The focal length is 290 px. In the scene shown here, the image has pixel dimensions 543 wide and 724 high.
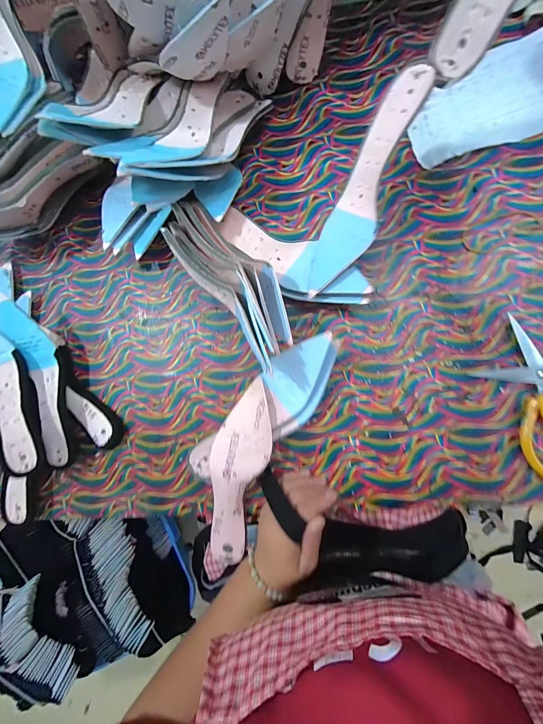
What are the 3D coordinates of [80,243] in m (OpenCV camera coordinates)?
(-0.293, -0.181, 0.438)

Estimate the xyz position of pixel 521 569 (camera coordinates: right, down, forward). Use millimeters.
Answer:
(785, 651, 898)

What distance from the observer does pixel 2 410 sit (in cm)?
36.3

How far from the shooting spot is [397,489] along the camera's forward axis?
0.343 metres

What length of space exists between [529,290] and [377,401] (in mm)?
220

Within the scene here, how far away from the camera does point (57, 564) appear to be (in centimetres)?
86.1

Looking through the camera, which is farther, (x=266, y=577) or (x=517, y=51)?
(x=517, y=51)

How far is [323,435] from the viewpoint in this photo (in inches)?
14.21

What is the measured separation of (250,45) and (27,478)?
603mm

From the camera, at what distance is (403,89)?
0.288 m

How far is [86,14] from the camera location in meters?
0.344

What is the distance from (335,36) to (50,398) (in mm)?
638

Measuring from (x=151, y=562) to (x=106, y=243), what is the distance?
1000 mm

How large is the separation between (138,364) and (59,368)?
0.346 ft

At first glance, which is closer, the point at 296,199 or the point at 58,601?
the point at 296,199

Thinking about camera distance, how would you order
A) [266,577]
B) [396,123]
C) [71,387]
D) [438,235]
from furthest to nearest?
1. [71,387]
2. [438,235]
3. [266,577]
4. [396,123]

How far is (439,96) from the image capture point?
37.1 cm

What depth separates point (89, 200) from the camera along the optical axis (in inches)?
17.73

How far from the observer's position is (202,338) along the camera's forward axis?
0.394 meters

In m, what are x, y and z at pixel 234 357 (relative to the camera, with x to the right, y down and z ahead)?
(-0.050, -0.007, 0.388)

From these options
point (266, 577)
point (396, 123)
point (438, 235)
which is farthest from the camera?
point (438, 235)

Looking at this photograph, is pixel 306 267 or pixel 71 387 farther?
pixel 71 387

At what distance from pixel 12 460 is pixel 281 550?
344mm
